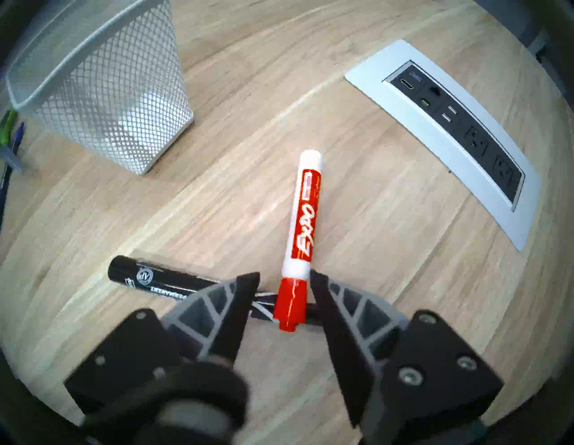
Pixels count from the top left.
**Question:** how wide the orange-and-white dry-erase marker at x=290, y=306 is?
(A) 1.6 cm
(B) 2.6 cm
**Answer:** (A) 1.6 cm

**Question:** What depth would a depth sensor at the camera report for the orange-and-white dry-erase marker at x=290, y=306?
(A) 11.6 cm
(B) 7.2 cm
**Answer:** (A) 11.6 cm

